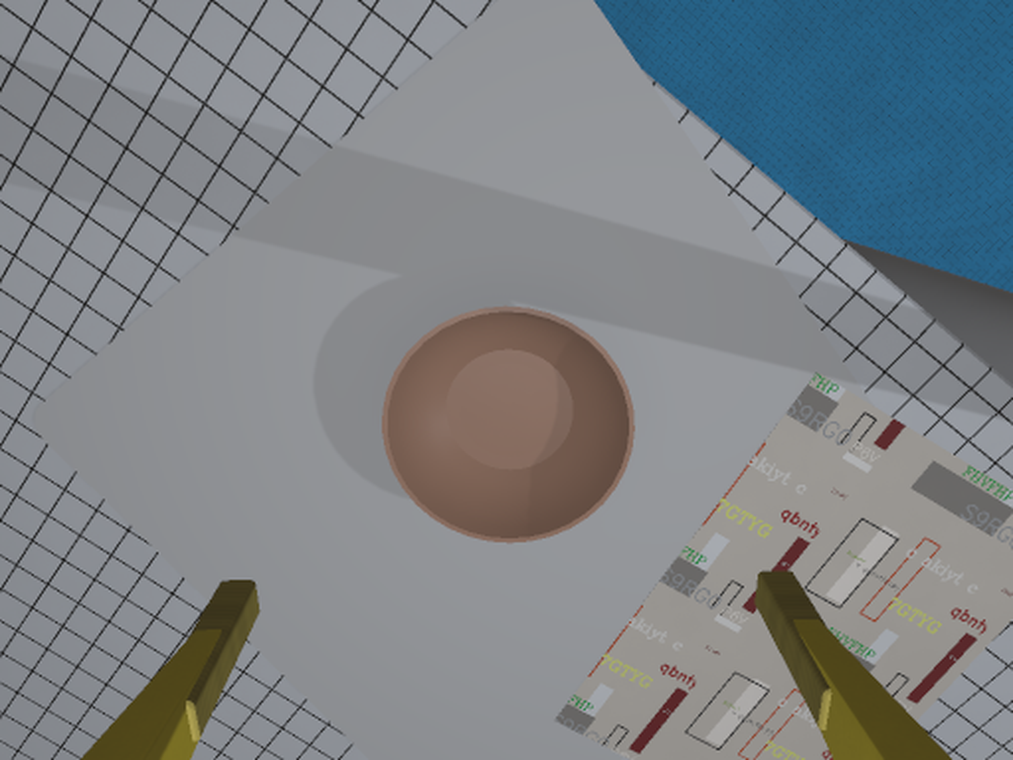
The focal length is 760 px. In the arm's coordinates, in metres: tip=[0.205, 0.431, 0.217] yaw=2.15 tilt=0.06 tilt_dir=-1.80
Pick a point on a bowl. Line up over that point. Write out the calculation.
Bowl: at (507, 424)
Spot straight below the gripper: (523, 315)
Error right in the picture ≈ -0.010 m
Error up in the picture ≈ -0.074 m
Picture right, in the arm's axes = (cos(yaw), sin(yaw)) = (cos(2.15), sin(2.15)) = (-0.547, 0.837)
Picture up, in the arm's axes = (-sin(yaw), cos(yaw)) = (-0.837, -0.547)
Move = error right · picture right + error up · picture up = -0.010 · (-0.547, 0.837) + (-0.074) · (-0.837, -0.547) = (0.067, 0.032) m
Goal = tip + move = (0.205, 0.431) + (0.067, 0.032) = (0.272, 0.463) m
Distance to move = √(0.067² + 0.032²) = 0.074 m
Lined up before moving (within 0.02 m)? 0.074 ≥ 0.02, so no
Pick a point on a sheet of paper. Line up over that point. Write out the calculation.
Sheet of paper: at (859, 555)
Spot straight below the gripper: (523, 315)
Error right in the picture ≈ 0.213 m
Error up in the picture ≈ -0.163 m
Picture right, in the arm's axes = (cos(yaw), sin(yaw)) = (cos(2.15), sin(2.15)) = (-0.547, 0.837)
Picture up, in the arm's axes = (-sin(yaw), cos(yaw)) = (-0.837, -0.547)
Move = error right · picture right + error up · picture up = 0.213 · (-0.547, 0.837) + (-0.163) · (-0.837, -0.547) = (0.020, 0.267) m
Goal = tip + move = (0.205, 0.431) + (0.020, 0.267) = (0.225, 0.698) m
Distance to move = √(0.020² + 0.267²) = 0.268 m
Lined up before moving (within 0.02 m)? 0.268 ≥ 0.02, so no
